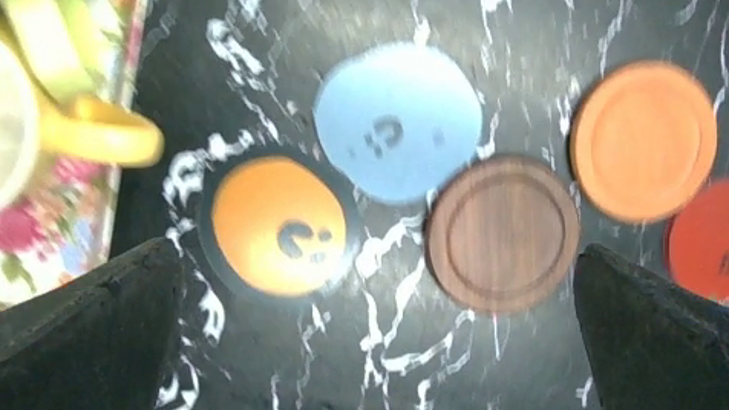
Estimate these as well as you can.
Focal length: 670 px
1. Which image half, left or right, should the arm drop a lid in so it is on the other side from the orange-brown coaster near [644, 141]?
left
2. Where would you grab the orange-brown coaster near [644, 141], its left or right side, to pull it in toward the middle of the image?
left
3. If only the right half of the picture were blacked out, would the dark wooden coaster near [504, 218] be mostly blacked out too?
yes
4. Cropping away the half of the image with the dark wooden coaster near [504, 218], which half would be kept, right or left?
left
